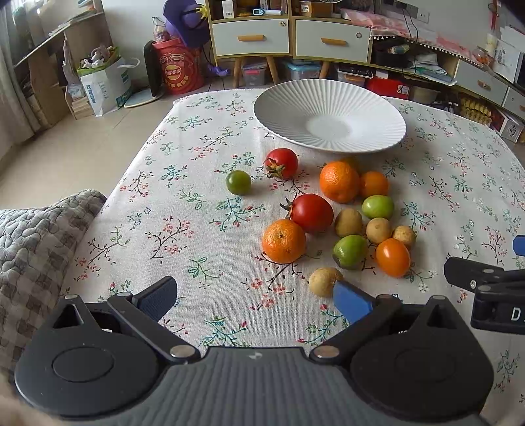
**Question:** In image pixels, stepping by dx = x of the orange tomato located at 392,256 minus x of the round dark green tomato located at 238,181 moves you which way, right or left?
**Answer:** right

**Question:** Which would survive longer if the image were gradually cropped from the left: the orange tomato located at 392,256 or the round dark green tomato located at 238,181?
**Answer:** the orange tomato

